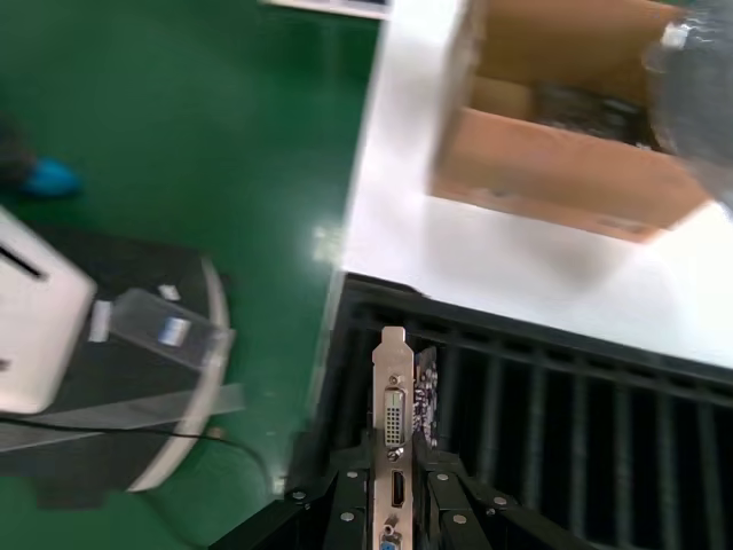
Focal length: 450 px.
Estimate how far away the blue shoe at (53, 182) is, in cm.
126.0
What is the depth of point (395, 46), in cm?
69.7
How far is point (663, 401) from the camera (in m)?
0.40
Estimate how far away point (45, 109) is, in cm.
136.5
